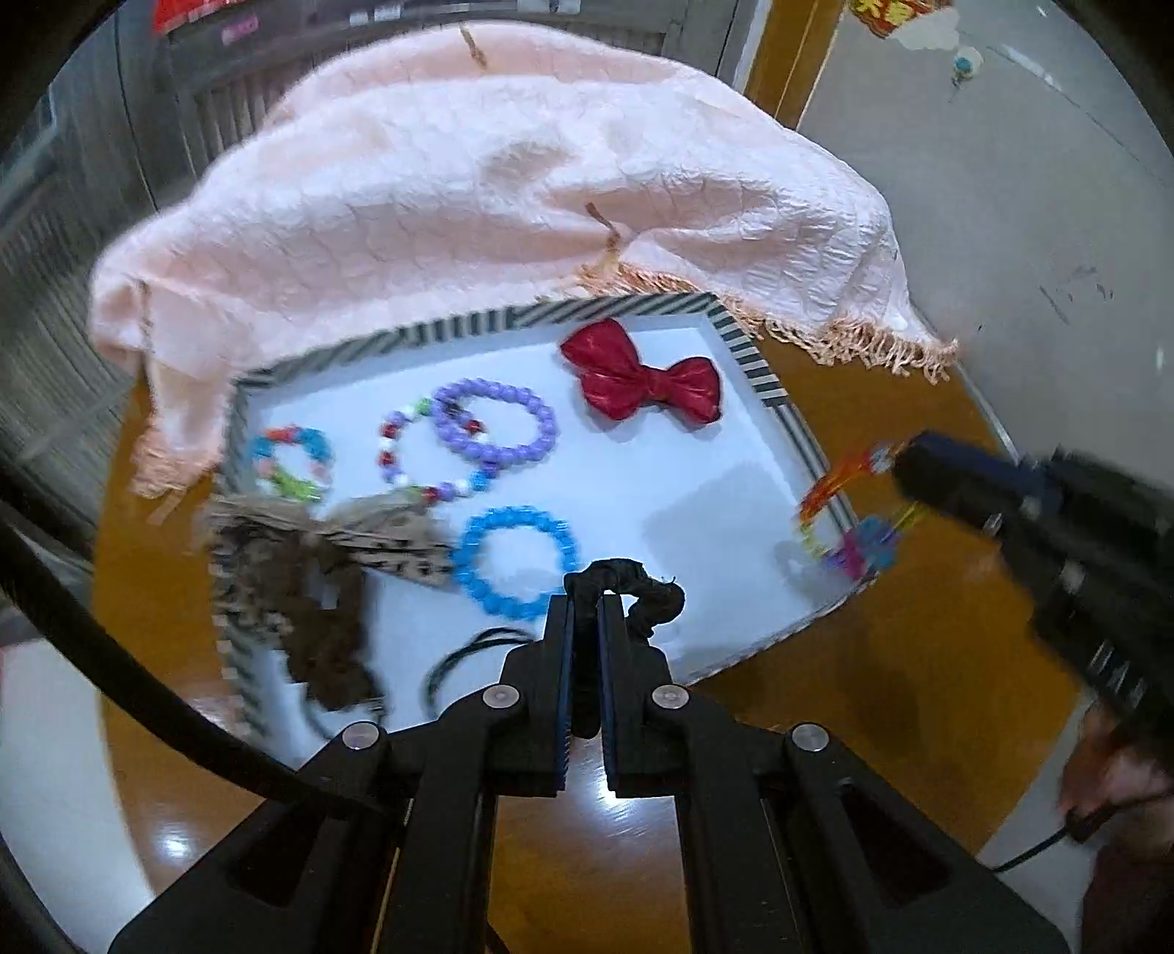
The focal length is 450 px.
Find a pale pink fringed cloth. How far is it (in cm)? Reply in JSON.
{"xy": [470, 166], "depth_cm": 23.1}
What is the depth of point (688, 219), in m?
0.305
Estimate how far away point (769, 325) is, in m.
0.347
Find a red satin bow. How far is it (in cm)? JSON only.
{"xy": [613, 379], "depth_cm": 26.2}
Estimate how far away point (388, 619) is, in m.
0.199
